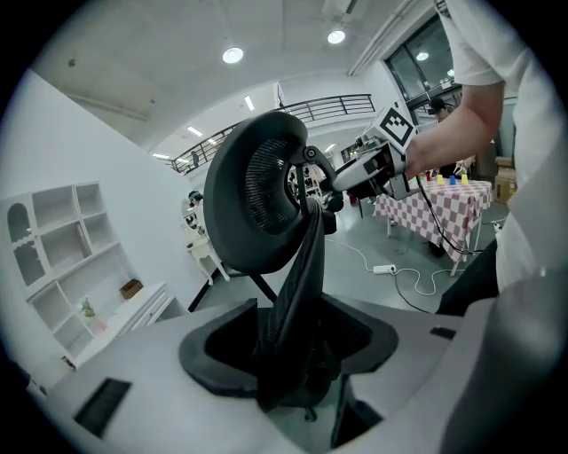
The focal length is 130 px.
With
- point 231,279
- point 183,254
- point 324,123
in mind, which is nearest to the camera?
point 183,254

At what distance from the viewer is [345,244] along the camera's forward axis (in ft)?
6.511

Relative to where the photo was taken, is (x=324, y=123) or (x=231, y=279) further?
(x=324, y=123)

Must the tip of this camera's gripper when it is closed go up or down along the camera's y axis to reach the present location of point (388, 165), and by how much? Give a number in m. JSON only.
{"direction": "up", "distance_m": 0.161}

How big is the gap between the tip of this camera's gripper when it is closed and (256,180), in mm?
120

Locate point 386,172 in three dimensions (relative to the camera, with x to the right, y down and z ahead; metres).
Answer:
(0.186, -0.101, 0.202)

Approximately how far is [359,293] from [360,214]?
1864 mm

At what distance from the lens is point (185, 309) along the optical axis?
0.979m

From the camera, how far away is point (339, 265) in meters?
1.608

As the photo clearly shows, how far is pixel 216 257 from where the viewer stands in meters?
2.058

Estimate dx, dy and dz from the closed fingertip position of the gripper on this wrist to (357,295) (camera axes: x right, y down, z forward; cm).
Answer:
(67.4, 60.0, 99.5)

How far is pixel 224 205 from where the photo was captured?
12.4 cm

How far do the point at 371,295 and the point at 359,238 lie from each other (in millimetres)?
1086

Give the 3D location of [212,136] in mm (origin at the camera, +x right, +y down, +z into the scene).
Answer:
(-2642, -3283, 3959)

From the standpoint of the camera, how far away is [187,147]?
18.393ft

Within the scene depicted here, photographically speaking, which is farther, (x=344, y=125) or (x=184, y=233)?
(x=344, y=125)

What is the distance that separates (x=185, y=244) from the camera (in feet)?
6.429

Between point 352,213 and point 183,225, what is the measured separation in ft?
11.665

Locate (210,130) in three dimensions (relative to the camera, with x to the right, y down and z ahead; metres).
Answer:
(-3.859, -5.004, 5.504)

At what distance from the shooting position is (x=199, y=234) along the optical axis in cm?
201.8

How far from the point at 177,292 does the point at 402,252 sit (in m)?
2.952

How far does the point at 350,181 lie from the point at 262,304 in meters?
1.595

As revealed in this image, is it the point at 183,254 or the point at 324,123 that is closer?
the point at 183,254

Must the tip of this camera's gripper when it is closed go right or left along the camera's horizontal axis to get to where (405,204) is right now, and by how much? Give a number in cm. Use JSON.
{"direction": "right", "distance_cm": 124.0}

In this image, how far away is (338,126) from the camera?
147.24 inches

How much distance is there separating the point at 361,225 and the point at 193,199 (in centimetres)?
296.6

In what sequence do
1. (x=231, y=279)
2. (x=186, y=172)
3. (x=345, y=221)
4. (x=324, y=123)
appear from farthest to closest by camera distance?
(x=186, y=172), (x=324, y=123), (x=345, y=221), (x=231, y=279)
